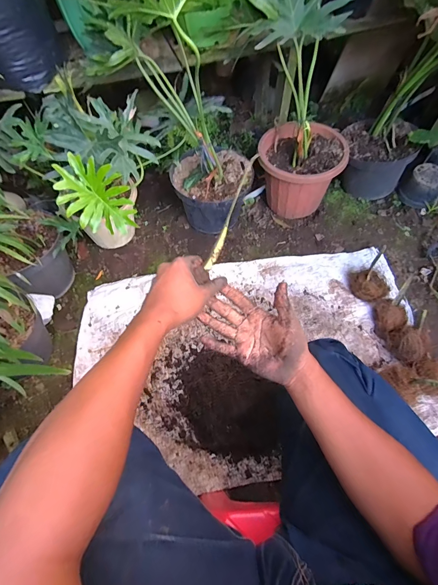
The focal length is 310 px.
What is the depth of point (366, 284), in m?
0.900
